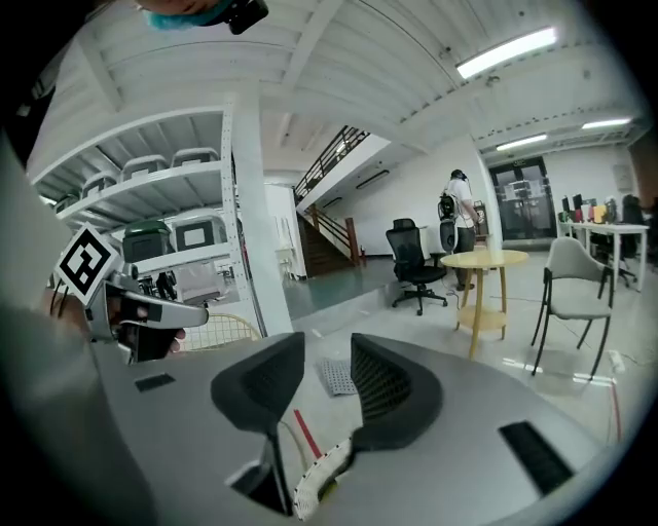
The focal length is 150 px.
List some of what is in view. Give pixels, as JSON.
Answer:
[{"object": "white perforated basket", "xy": [320, 474]}]

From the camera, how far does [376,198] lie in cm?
457.4

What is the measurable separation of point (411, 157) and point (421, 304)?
3746 mm

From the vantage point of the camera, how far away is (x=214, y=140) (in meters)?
0.82

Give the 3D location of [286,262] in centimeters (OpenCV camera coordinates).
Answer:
(-103.9, -2.3, 378.3)

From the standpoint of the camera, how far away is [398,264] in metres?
1.73

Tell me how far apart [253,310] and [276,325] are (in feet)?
1.90

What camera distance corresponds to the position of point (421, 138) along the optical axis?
98.04 inches

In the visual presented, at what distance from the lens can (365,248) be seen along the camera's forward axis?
5.51 meters

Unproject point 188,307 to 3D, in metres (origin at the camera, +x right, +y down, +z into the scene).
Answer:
(-0.181, 0.057, 0.158)

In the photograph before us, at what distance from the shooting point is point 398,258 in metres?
2.00

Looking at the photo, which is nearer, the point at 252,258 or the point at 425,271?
the point at 252,258

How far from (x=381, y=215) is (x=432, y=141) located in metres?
2.45

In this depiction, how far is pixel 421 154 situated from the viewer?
305.7 centimetres

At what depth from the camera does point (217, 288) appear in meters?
1.51

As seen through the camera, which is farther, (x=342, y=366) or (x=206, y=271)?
(x=206, y=271)

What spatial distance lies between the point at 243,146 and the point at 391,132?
2444mm

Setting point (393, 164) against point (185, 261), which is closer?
point (185, 261)
